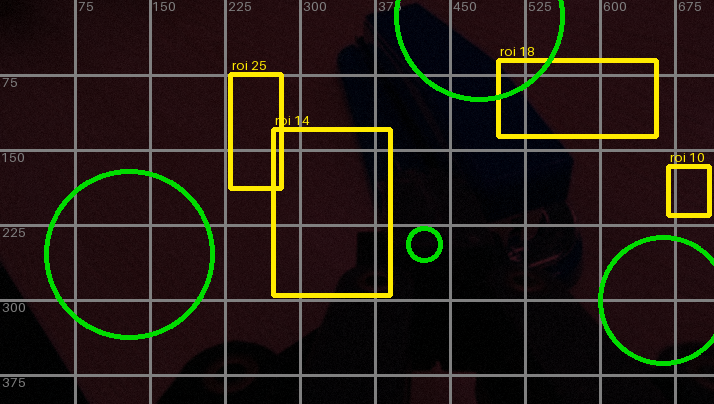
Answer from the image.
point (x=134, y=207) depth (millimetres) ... 183
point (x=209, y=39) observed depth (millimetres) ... 245
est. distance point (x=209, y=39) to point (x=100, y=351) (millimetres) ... 163
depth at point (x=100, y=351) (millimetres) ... 150
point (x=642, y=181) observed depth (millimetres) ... 158
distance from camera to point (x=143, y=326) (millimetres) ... 153
